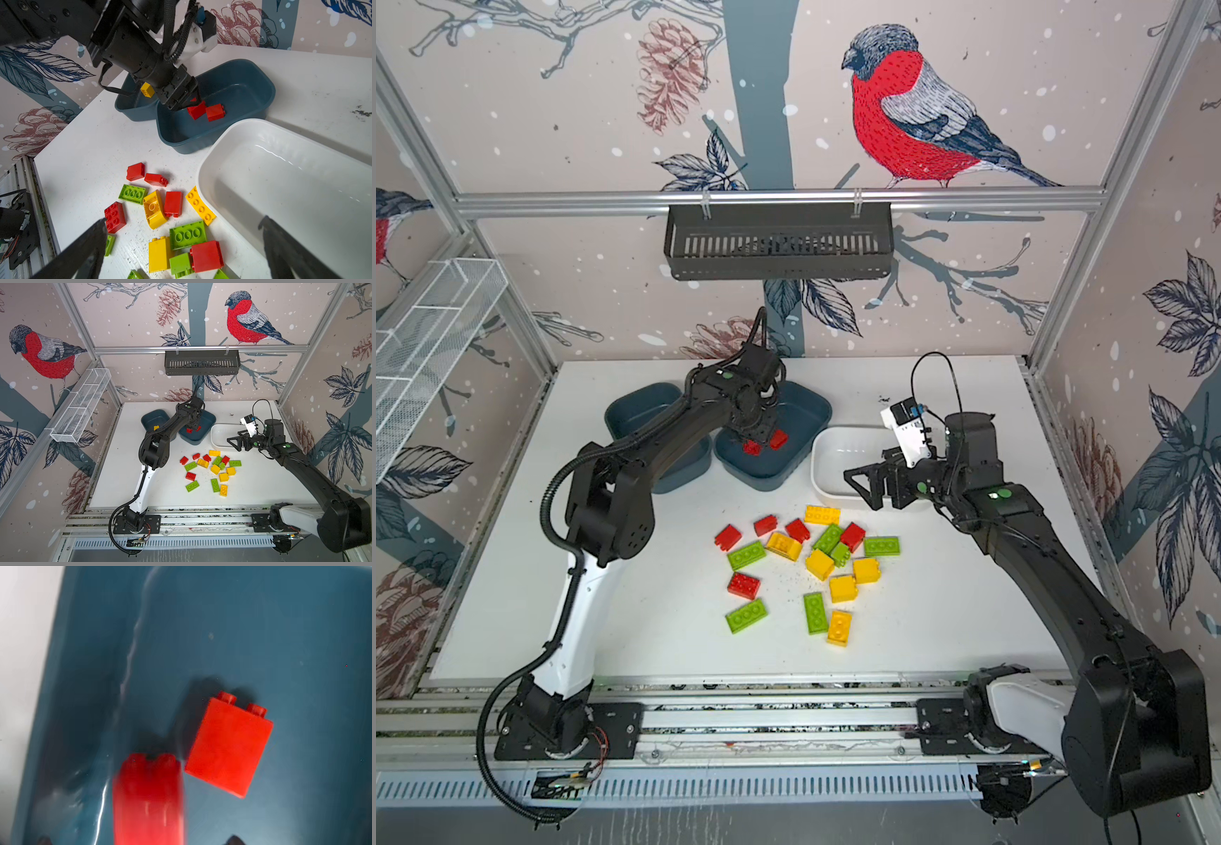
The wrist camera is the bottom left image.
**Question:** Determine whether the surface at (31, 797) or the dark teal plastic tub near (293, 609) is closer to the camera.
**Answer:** The surface at (31, 797)

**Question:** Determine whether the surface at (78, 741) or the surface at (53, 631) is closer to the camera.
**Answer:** The surface at (53, 631)

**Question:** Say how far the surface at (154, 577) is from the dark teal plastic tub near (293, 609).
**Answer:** Approximately 0.074 meters

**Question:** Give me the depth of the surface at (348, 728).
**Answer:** Approximately 0.153 meters

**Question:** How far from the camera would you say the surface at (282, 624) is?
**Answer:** Approximately 0.150 meters

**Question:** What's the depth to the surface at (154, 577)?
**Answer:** Approximately 0.144 meters

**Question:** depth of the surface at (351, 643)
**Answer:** Approximately 0.150 meters

